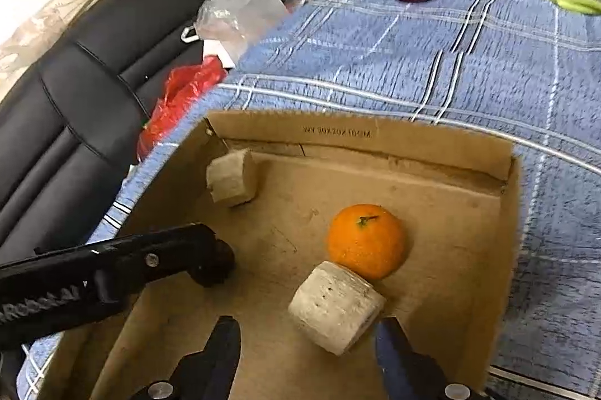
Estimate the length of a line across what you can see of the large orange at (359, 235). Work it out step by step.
Physical size: about 3.7 cm
Edge pixels: (332, 221), (403, 258)
Apparent size = sqrt((403 - 332)^2 + (258 - 221)^2) = 80 px
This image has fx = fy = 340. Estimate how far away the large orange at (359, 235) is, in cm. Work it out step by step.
Depth = focal length * physical size / apparent size = 340 * 3.7 / 80 = 15.7 cm
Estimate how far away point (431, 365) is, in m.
0.090
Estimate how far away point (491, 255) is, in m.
0.150
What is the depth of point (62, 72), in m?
0.707
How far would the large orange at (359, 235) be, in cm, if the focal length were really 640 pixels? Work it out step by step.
Depth = focal length * physical size / apparent size = 640 * 3.7 / 80 = 29.6 cm
